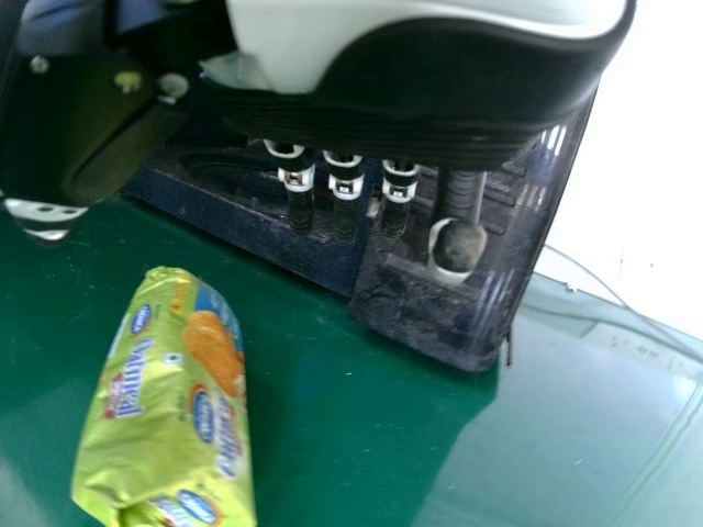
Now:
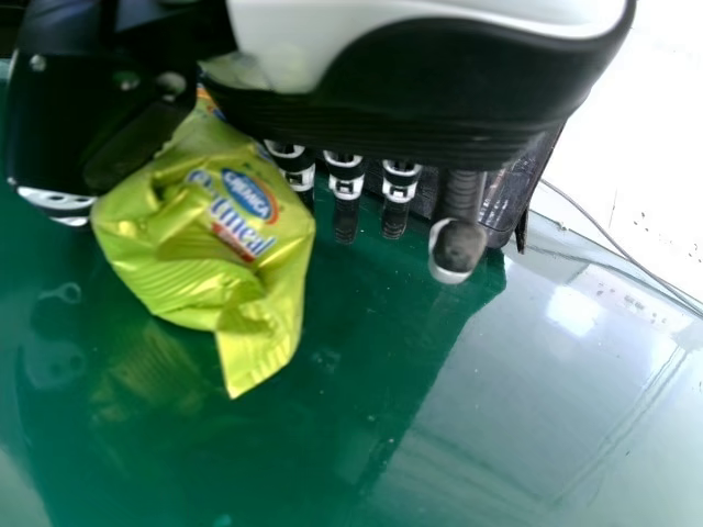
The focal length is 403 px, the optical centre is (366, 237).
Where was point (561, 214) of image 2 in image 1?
[568, 276]
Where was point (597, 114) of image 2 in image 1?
[596, 172]
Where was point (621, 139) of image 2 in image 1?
[622, 194]
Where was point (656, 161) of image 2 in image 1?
[660, 212]
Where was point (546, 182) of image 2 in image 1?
[551, 246]
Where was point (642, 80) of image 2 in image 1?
[639, 132]
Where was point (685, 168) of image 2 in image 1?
[690, 215]
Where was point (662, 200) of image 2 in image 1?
[669, 249]
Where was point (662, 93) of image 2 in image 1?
[661, 143]
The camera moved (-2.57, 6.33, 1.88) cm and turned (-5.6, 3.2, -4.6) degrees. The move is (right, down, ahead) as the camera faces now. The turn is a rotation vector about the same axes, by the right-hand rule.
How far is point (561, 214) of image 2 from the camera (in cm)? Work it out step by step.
In image 1: (568, 276)
Lens distortion: too large to triangulate
Estimated depth: about 59.1 cm
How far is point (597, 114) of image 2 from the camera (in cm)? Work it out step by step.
In image 1: (596, 172)
Lens distortion: too large to triangulate
Estimated depth: about 54.8 cm
